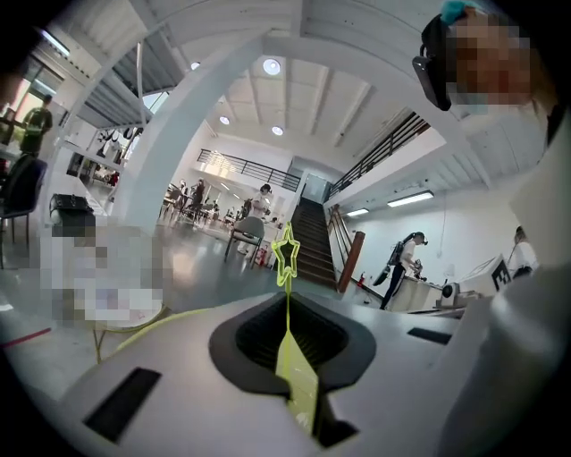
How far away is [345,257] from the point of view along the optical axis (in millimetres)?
2872

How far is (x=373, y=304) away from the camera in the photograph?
6.870ft

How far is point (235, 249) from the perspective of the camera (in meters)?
2.84

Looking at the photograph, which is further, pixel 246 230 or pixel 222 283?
pixel 246 230

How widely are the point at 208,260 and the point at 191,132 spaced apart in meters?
1.61

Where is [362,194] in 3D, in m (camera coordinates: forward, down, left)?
(3.097, -0.859, -1.944)

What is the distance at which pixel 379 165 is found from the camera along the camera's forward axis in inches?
91.01

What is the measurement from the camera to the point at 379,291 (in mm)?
2686

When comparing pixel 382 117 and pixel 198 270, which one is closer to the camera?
pixel 198 270

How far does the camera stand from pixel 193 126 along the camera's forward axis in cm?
65.7

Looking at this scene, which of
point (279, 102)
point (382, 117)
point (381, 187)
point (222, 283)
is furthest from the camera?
point (279, 102)

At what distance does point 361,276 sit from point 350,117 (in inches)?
232.25

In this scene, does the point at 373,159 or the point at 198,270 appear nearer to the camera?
the point at 198,270

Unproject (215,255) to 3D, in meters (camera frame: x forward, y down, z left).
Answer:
(2.070, 0.446, 1.152)

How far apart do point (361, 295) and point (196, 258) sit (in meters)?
3.14

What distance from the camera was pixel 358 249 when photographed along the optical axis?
241.7cm

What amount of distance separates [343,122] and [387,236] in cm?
503.0

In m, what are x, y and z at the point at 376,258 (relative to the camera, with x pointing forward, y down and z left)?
(3.241, 0.835, -2.485)

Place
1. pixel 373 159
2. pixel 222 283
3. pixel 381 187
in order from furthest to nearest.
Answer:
pixel 373 159 > pixel 381 187 > pixel 222 283

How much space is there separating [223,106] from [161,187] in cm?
760.4

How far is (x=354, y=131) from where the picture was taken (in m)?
4.87

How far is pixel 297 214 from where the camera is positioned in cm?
252.2

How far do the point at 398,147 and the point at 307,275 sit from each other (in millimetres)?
3196
